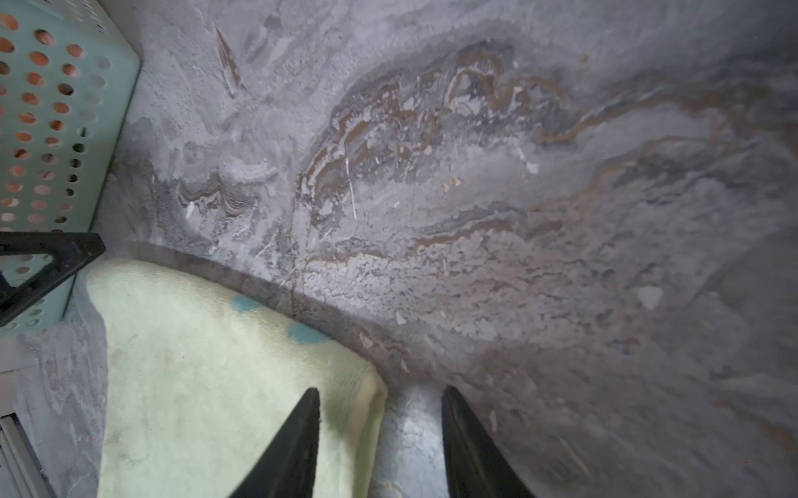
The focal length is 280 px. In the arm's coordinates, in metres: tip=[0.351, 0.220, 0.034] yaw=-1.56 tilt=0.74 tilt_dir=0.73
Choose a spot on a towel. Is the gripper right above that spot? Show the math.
Towel: at (214, 365)
Where the gripper would land: (402, 381)
Error right in the image ≈ -0.113 m
Error up in the image ≈ -0.010 m (as if seen from straight overhead; perspective puts the point's pixel above the landing spot)
Image right, in the arm's axes = (cos(yaw), sin(yaw)) = (cos(-1.56), sin(-1.56)) = (0.011, -1.000)
Image up, in the arm's axes = (-sin(yaw), cos(yaw)) = (1.000, 0.011)
Move = error right × image right + error up × image up = -0.113 × (0.011, -1.000) + (-0.010) × (1.000, 0.011) = (-0.011, 0.113) m
Goal = tip + move = (0.351, 0.220) + (-0.011, 0.113) = (0.340, 0.333) m
Length of the move = √((-0.011)² + 0.113²) = 0.114 m
Lined up (within 0.02 m)? 0.114 ≥ 0.02, so no
